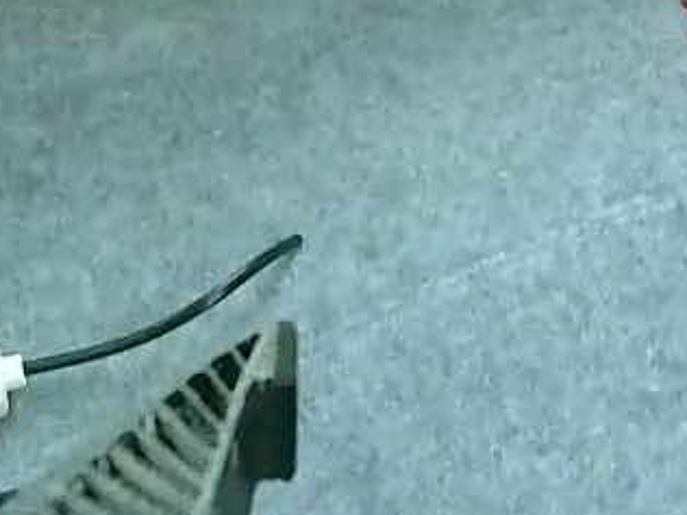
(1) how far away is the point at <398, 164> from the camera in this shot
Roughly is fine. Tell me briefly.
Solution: That's 17 inches.
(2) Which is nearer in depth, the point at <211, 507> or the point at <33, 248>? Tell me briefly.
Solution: Looks like the point at <211, 507>.
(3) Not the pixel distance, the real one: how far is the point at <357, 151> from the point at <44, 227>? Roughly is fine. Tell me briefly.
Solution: Estimated: 5 inches.
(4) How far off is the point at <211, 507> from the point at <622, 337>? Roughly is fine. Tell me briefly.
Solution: approx 14 inches
